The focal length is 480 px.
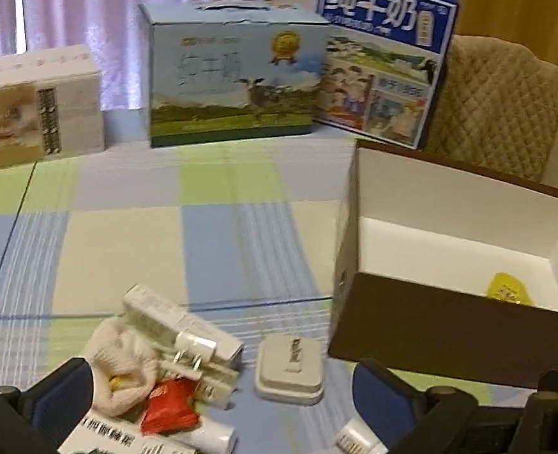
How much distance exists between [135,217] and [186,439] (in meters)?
0.315

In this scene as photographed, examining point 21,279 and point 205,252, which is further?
point 205,252

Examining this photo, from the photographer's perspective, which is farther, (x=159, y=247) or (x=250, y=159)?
(x=250, y=159)

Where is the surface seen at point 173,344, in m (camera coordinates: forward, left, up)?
(0.426, 0.097, -0.110)

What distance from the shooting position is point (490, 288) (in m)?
0.548

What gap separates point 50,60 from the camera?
616 mm

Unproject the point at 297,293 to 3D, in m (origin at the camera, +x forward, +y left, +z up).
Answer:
(0.527, -0.021, -0.074)

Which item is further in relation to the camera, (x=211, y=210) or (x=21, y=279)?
(x=211, y=210)

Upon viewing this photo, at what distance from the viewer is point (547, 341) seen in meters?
0.407

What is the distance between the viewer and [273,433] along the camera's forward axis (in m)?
0.389

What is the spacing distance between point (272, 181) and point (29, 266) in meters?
0.356

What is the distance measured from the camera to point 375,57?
29.41 inches

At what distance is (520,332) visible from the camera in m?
0.405

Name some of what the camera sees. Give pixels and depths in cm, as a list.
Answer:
- green-and-white carton (128, 453): 32.0 cm
- red packet (169, 406): 35.0 cm
- grey case (288, 371): 41.1 cm
- white sock (126, 360): 35.4 cm

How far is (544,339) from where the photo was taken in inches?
16.02

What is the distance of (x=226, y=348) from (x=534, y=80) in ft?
3.007

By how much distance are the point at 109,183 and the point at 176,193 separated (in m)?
0.096

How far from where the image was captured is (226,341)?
0.415 meters
